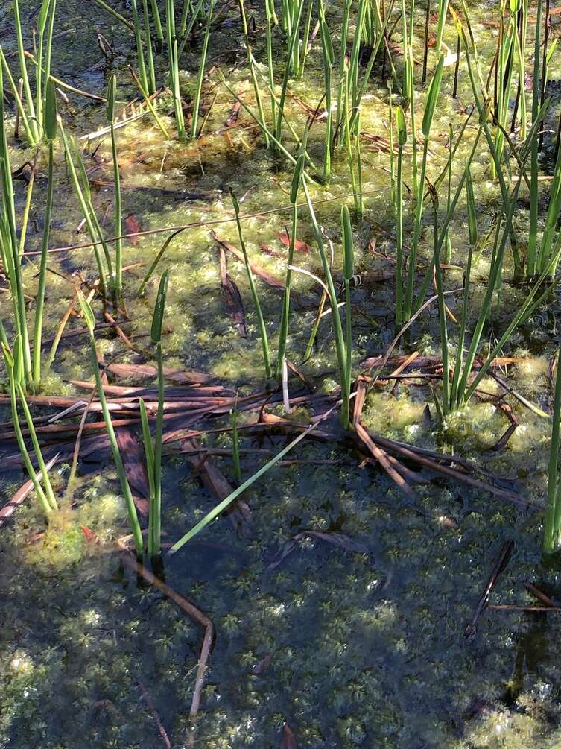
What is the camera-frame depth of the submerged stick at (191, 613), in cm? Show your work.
Opposite edges: (121, 541), (196, 715)
Actual span across the line of sight ~ 23.6 cm
Span in the image = sqrt((196 - 121)**2 + (715 - 541)**2) = 189 px
Focal length ~ 1020 px
Depth = focal length * actual span / span in the image = 1020 * 23.6 / 189 = 127.4 cm
